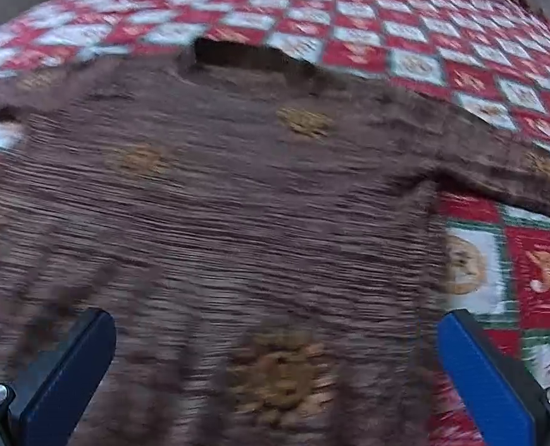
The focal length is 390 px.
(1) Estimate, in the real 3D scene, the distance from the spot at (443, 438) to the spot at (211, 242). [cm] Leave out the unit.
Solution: 19.5
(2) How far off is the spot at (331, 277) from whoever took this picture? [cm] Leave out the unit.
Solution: 24.3
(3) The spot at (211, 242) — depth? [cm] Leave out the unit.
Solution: 26.4
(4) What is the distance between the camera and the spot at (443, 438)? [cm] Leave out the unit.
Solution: 17.8
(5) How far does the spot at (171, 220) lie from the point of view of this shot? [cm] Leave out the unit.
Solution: 27.8
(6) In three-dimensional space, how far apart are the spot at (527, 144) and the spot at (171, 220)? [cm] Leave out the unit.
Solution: 40.7
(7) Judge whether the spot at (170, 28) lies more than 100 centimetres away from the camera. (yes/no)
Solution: No.
